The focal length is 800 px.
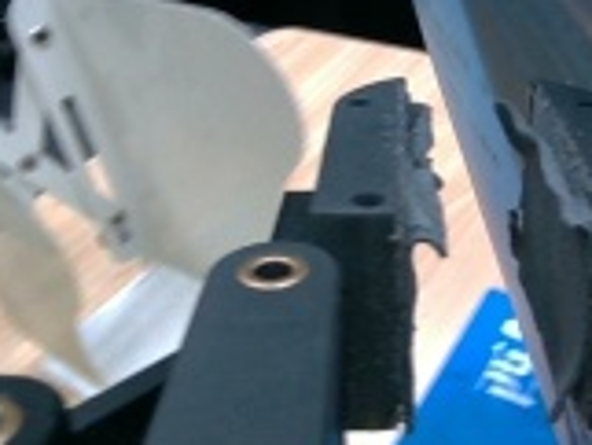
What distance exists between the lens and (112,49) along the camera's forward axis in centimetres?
36.3

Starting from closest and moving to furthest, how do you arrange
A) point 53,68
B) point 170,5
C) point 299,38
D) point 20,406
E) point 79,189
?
1. point 20,406
2. point 170,5
3. point 53,68
4. point 79,189
5. point 299,38

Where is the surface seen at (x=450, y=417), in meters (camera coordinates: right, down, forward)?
(0.061, 0.076, 0.310)

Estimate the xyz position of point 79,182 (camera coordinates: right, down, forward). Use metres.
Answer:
(-0.106, -0.021, 0.416)

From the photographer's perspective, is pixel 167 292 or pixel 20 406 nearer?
pixel 20 406

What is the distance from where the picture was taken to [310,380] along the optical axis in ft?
0.202

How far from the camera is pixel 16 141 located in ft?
1.262

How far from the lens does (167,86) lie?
0.354 meters

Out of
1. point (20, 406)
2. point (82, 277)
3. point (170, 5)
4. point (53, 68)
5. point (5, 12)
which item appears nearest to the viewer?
point (20, 406)

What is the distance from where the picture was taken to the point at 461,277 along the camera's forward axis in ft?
1.363

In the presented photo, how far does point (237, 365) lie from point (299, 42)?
0.607 meters

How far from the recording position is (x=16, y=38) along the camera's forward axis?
1.190ft

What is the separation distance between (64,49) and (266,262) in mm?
329

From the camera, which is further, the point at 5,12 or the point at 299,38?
the point at 5,12

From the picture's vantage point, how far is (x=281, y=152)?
0.328 meters

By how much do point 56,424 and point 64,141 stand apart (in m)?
0.350

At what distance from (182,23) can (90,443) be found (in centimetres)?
26.6

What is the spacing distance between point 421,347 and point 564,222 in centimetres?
30.7

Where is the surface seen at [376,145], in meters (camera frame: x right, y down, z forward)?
(0.010, -0.009, 0.096)

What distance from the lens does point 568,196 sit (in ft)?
0.281

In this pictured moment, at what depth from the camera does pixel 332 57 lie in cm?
62.2

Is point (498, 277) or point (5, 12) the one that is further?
point (5, 12)
